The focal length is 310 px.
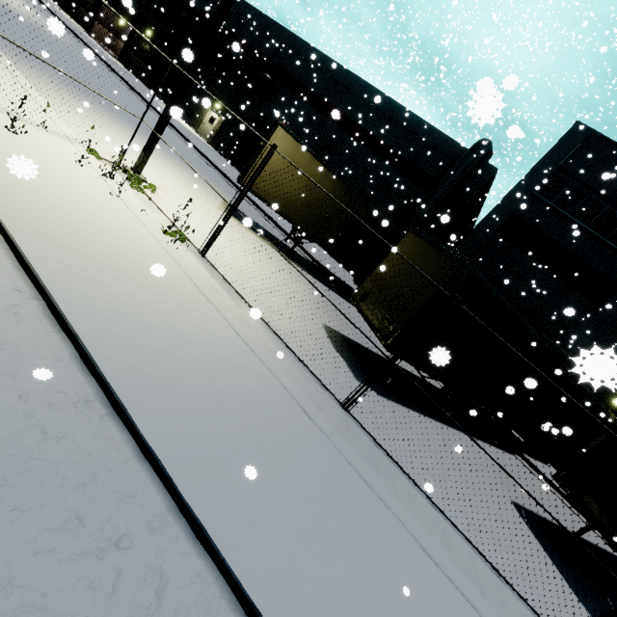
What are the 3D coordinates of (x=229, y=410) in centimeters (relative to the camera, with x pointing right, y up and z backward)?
(-101, -131, -397)

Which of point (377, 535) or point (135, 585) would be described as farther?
point (377, 535)

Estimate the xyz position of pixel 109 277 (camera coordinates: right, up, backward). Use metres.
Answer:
(-2.85, 0.45, -4.41)

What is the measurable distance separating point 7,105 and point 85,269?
5.59m

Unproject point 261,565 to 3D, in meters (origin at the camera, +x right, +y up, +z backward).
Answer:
(-0.42, -2.29, -2.75)

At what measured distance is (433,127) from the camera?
818 inches

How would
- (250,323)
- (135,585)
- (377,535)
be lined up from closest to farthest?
(135,585) → (377,535) → (250,323)

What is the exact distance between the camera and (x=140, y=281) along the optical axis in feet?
15.8

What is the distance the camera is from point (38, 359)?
119 inches

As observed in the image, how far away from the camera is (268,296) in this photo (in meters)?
8.45

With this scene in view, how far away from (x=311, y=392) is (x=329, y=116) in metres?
24.5

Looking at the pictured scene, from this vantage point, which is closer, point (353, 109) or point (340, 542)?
point (340, 542)

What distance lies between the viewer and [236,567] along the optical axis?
260 cm

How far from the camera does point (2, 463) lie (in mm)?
2256

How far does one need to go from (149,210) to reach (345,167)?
19.2 metres

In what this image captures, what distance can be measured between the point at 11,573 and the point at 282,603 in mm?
1971

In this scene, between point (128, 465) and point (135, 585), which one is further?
point (128, 465)

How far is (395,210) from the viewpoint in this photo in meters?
22.1

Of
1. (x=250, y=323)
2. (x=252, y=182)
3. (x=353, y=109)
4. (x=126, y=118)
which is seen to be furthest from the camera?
(x=353, y=109)

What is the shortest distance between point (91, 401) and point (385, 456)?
5.04 metres

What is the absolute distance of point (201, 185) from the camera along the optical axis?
14.1 m

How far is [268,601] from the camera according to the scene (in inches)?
101

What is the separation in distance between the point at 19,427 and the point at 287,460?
2709 mm
